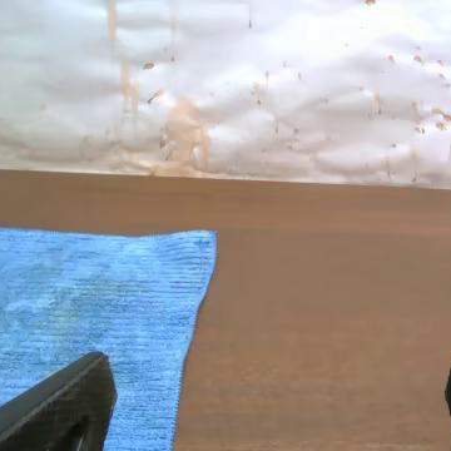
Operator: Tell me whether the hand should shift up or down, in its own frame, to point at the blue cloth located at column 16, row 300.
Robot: down
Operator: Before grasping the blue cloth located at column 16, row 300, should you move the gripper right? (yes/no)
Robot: no
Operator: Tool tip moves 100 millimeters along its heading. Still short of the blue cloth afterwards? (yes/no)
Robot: yes
